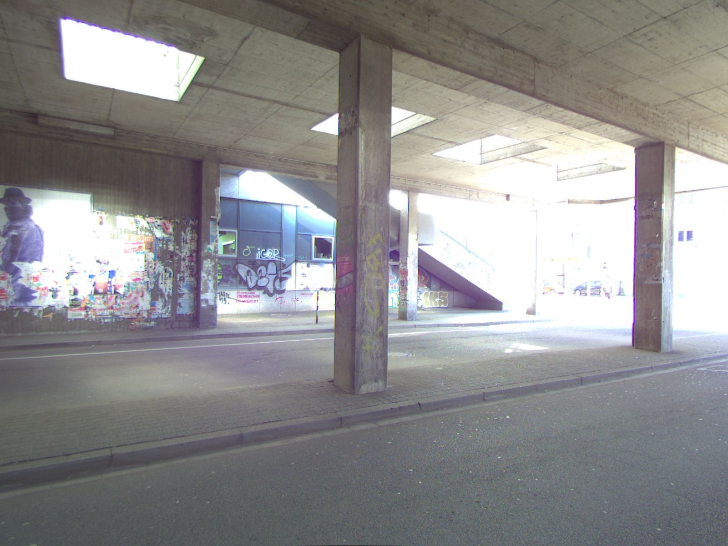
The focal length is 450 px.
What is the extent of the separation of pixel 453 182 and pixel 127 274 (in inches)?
456

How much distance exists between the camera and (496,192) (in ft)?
60.7

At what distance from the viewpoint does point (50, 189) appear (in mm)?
10460

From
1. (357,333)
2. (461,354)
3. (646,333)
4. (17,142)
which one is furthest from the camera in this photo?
(17,142)

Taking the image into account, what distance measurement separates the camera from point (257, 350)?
28.6 feet

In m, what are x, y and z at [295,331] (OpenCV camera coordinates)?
(-1.89, 1.52, 12.23)

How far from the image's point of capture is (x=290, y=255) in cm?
1747

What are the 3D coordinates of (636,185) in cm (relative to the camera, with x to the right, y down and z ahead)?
(563, -173, 938)

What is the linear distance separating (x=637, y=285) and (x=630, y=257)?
621 millimetres

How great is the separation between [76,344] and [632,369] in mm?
10556

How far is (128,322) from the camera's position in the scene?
1139 cm

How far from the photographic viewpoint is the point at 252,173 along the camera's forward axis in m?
16.6

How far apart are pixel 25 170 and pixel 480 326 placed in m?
12.6

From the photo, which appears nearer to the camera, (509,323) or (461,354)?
(461,354)

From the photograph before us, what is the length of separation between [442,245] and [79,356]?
14428 millimetres

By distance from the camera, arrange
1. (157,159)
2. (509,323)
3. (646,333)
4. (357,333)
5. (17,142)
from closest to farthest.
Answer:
(357,333)
(646,333)
(17,142)
(157,159)
(509,323)

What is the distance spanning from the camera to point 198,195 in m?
12.1

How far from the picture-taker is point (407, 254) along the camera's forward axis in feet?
52.4

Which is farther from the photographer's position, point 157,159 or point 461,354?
point 157,159

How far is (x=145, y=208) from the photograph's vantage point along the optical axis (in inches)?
455

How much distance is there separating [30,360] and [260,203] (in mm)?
10335

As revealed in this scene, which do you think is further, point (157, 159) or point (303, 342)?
point (157, 159)

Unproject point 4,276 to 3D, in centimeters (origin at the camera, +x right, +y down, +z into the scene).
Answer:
(-816, 8, 999)
